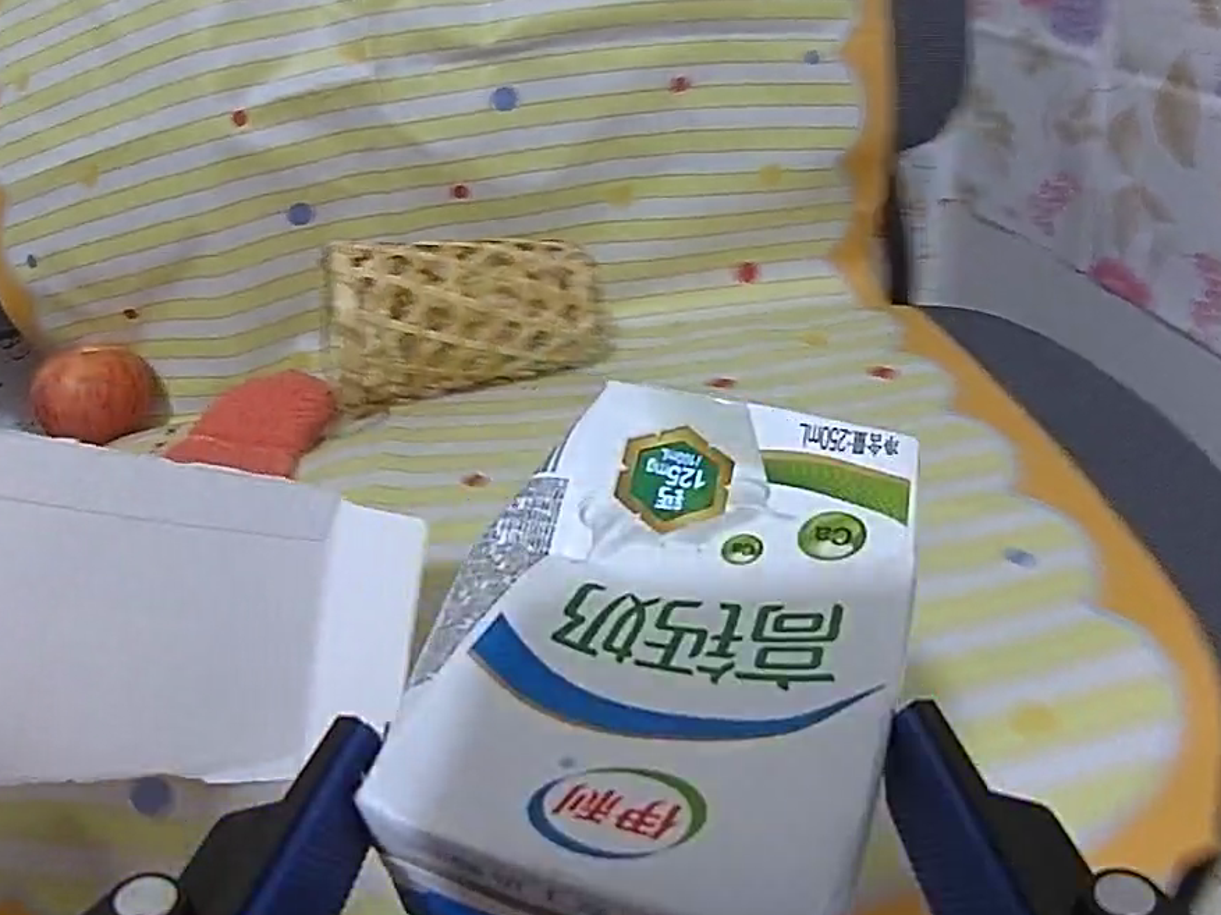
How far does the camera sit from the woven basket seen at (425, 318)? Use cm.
38.9 centimeters
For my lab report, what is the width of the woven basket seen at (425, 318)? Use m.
0.074 meters
